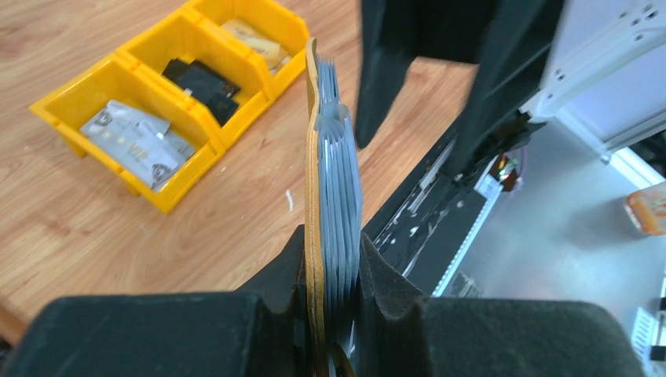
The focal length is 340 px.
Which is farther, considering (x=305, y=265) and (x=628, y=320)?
(x=628, y=320)

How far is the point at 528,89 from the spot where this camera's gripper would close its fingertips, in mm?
122

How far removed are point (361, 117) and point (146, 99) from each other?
0.411 metres

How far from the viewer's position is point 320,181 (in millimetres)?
104

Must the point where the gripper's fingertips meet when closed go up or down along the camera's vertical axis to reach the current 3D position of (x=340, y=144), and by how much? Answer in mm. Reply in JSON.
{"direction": "up", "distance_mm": 34}

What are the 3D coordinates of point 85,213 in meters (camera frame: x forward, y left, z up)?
(0.422, 0.320, -0.027)

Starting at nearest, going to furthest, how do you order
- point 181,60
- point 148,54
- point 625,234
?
1. point 148,54
2. point 181,60
3. point 625,234

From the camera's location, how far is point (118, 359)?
0.101 ft

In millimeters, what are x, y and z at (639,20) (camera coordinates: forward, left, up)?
(388, -347, 198)

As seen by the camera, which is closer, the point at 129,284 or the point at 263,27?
the point at 129,284

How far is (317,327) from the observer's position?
93 mm

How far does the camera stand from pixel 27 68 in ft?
1.533

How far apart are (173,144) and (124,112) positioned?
75mm

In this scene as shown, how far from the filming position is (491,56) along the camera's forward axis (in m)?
0.136

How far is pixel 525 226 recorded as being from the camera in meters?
0.623

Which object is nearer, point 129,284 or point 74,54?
point 129,284

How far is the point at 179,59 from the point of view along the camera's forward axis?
52.5 centimetres

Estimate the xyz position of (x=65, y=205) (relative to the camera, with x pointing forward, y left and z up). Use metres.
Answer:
(0.419, 0.342, -0.017)

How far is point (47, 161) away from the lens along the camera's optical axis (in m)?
0.431

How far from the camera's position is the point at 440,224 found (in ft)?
1.865

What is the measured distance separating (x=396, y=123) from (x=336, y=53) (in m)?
0.179

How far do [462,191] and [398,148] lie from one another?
139 millimetres

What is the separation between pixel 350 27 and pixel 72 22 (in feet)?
1.544

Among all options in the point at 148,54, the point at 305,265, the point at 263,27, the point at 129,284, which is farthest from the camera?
the point at 263,27

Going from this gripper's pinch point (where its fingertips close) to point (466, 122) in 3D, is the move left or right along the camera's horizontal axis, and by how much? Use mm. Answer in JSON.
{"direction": "right", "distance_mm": 55}

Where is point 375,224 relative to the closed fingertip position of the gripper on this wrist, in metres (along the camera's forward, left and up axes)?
(0.386, -0.059, -0.032)

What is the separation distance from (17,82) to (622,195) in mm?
1109
